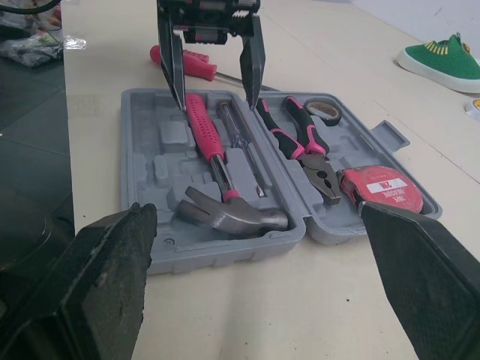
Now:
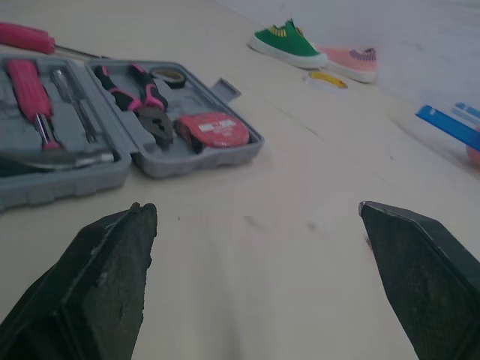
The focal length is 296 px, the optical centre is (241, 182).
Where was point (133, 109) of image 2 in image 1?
[297, 157]
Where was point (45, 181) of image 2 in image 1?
[231, 249]
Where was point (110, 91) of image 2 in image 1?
[273, 132]
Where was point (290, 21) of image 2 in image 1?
[456, 36]
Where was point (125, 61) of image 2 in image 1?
[281, 93]
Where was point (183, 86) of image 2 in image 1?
[338, 123]
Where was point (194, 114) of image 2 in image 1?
[360, 167]
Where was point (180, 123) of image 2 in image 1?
[343, 176]
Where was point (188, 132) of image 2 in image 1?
[353, 189]
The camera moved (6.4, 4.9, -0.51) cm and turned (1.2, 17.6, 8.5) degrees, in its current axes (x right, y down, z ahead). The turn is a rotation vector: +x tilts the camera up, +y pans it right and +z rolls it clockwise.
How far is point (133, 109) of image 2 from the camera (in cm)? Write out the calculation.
In image 1: (297, 157)
Lens distortion: small
Corrected for the turn = (297, 157) rotated by (-1.2, -17.6, -8.5) degrees = (202, 162)
Parallax in x = 202 - 133 = 69 px
Pixels from centre = 202 - 241 = -39 px
Depth = (focal length · move right - pixels from centre · move ahead) / parallax = (296 · 6.4 - (-39) · (-0.51)) / 69 = (1894.4 - 19.89) / 69 = 1874.51 / 69 = 27.2 cm
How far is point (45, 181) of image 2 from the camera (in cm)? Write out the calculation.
In image 1: (231, 249)
Lens distortion: small
Corrected for the turn = (231, 249) rotated by (-1.2, -17.6, -8.5) degrees = (148, 267)
Parallax in x = 148 - 45 = 103 px
Pixels from centre = 148 - 241 = -93 px
Depth = (focal length · move right - pixels from centre · move ahead) / parallax = (296 · 6.4 - (-93) · (-0.51)) / 103 = (1894.4 - 47.43) / 103 = 1846.97 / 103 = 17.9 cm
